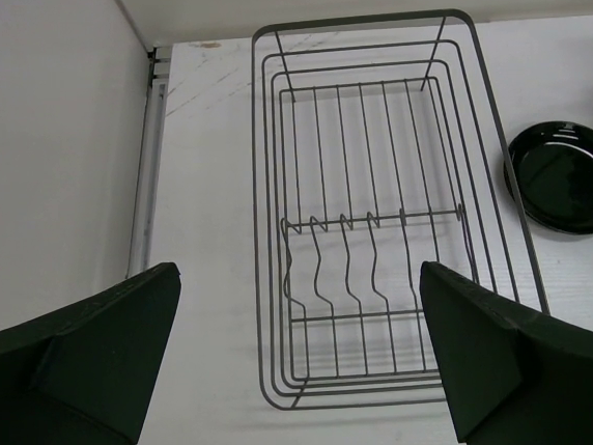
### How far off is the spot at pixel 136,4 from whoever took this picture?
The camera is 56.3 centimetres from the spot at pixel 136,4.

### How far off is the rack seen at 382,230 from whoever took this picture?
The camera is 48.3 centimetres from the rack seen at 382,230.

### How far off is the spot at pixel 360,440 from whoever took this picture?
The camera is 41.0 centimetres from the spot at pixel 360,440.

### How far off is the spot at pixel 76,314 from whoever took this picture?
The camera is 9.5 centimetres from the spot at pixel 76,314.

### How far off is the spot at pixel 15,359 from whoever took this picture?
The camera is 6.8 centimetres from the spot at pixel 15,359.

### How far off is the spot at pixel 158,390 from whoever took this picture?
The camera is 44.4 centimetres from the spot at pixel 158,390.

